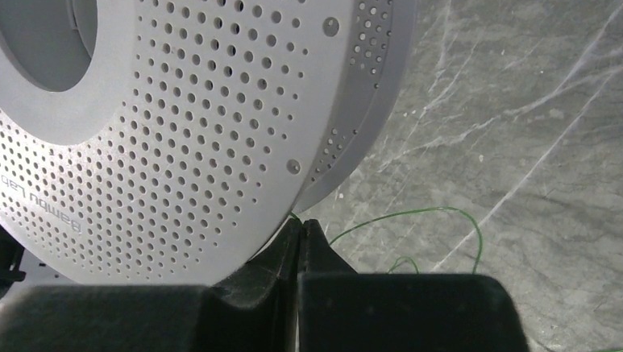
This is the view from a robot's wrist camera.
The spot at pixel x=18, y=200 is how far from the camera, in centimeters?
About 14 cm.

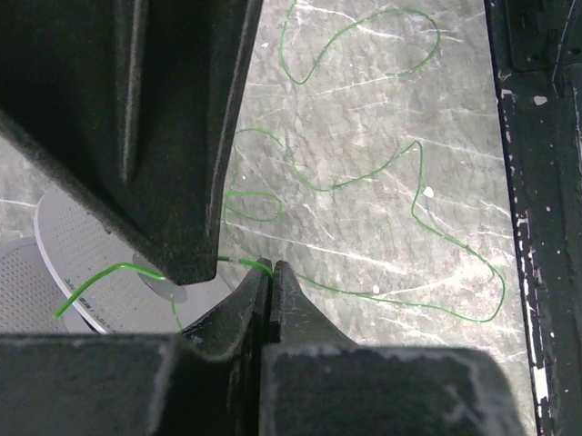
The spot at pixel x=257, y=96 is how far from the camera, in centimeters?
About 40 cm.

